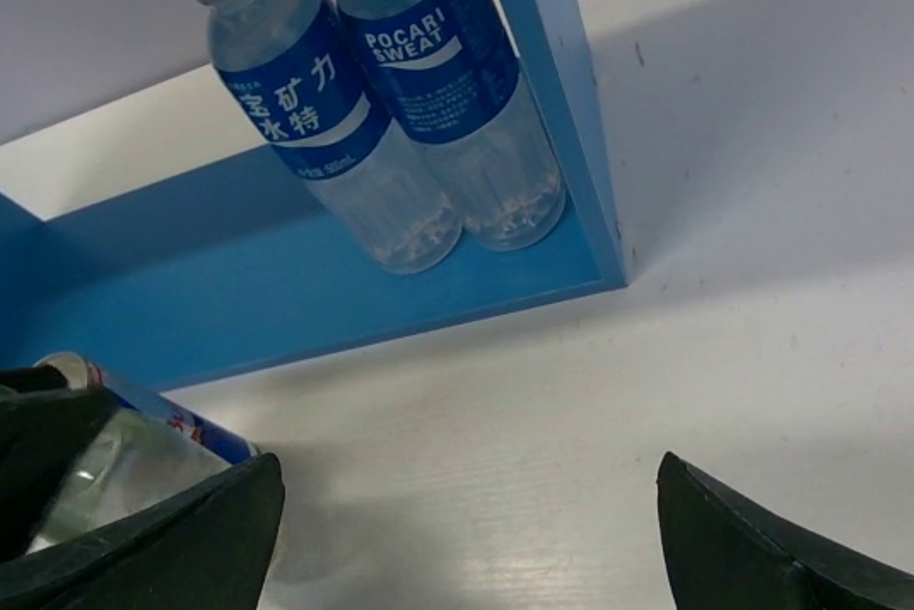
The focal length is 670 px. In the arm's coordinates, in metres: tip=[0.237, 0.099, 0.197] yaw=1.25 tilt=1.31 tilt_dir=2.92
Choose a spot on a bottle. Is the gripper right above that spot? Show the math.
Bottle: at (281, 57)
Going straight down, the gripper lands at: (630, 589)
Error right in the picture ≈ -0.101 m
Error up in the picture ≈ 0.202 m
Picture right, in the arm's axes = (cos(yaw), sin(yaw)) = (cos(1.25), sin(1.25)) = (0.315, 0.949)
Picture up, in the arm's axes = (-sin(yaw), cos(yaw)) = (-0.949, 0.315)
Move = error right × picture right + error up × picture up = -0.101 × (0.315, 0.949) + 0.202 × (-0.949, 0.315) = (-0.224, -0.032) m
New position = tip + move = (0.237, 0.099) + (-0.224, -0.032) = (0.013, 0.067) m
Length of the move = √((-0.224)² + (-0.032)²) = 0.226 m
Lined up (within 0.02 m)? 0.226 ≥ 0.02, so no
